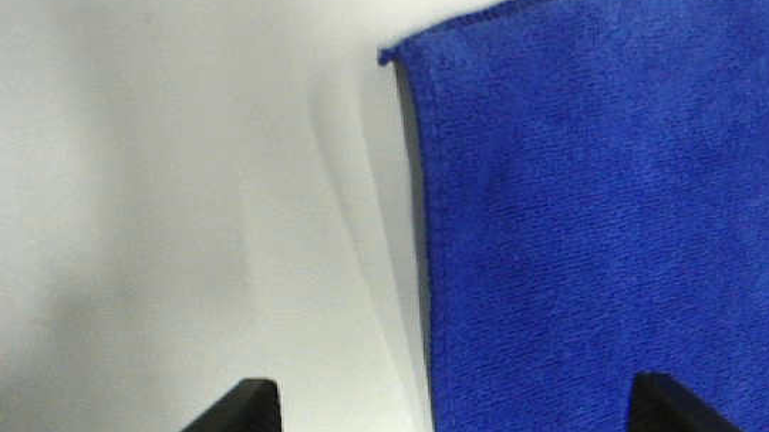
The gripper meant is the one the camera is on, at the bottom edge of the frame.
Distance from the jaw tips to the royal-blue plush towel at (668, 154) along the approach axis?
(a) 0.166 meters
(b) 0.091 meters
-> b
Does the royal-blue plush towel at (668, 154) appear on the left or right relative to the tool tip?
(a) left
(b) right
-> b
